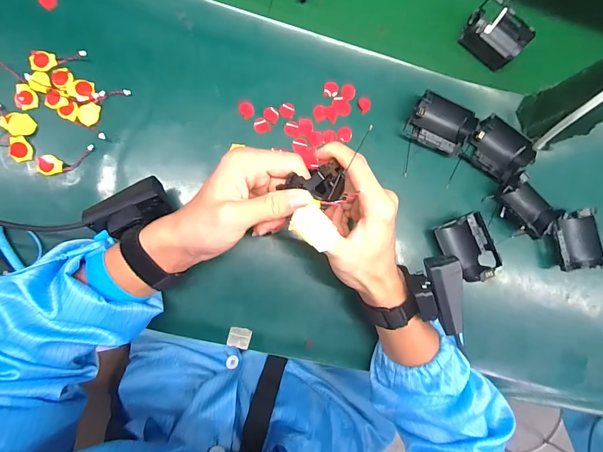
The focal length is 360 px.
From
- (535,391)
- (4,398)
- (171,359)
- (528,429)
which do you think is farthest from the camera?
(528,429)

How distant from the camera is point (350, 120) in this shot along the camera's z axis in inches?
16.16

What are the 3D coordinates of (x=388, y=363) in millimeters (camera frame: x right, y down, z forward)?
(90, 142, 370)

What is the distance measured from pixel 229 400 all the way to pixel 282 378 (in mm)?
99

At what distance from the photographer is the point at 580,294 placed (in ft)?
1.479

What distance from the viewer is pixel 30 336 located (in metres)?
0.284

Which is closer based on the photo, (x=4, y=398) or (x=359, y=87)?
(x=4, y=398)

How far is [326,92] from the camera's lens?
40.8cm

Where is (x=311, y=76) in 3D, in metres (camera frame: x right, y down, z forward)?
(0.012, -0.169, 0.404)

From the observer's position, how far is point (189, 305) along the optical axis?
373 mm

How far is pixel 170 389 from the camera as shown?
1.699 ft

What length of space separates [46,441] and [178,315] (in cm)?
13.8

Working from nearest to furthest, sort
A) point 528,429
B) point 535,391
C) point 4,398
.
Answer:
point 4,398 → point 535,391 → point 528,429

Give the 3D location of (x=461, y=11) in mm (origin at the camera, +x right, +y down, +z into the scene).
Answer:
(200, -267, 447)

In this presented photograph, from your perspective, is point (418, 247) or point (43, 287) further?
point (418, 247)

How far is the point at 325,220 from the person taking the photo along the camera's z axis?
283 mm

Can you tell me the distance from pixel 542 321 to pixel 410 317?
220 mm

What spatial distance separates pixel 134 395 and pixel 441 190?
513mm

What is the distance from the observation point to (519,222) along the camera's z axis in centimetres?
41.6

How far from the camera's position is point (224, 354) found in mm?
545

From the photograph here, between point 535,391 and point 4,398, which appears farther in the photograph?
point 535,391

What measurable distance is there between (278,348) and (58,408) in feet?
0.661

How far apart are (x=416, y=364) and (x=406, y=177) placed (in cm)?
20.4
